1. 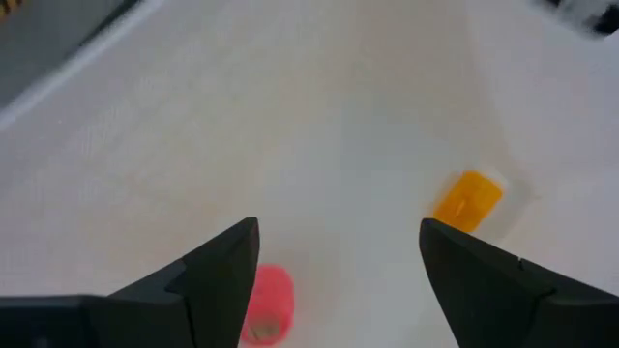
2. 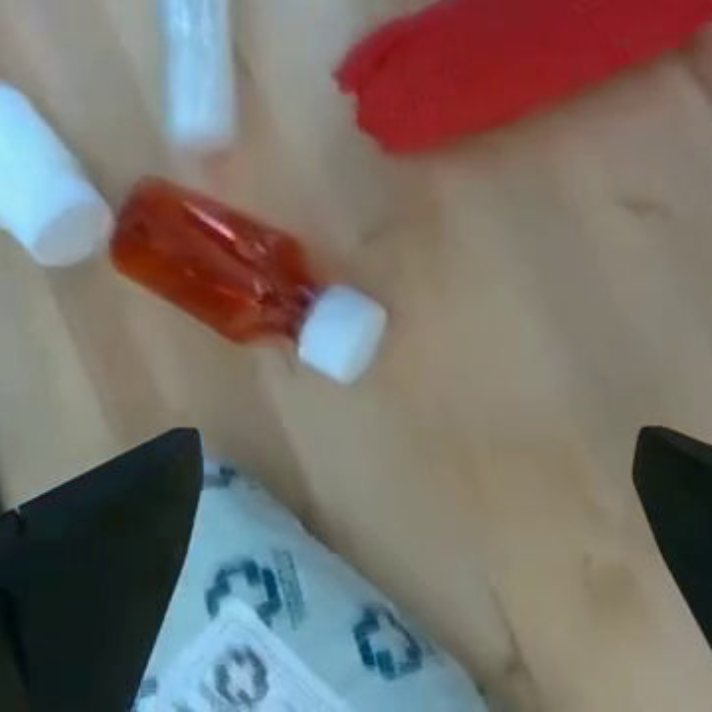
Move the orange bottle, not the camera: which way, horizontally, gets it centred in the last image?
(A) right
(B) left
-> A
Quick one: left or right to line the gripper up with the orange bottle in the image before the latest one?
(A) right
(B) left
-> A
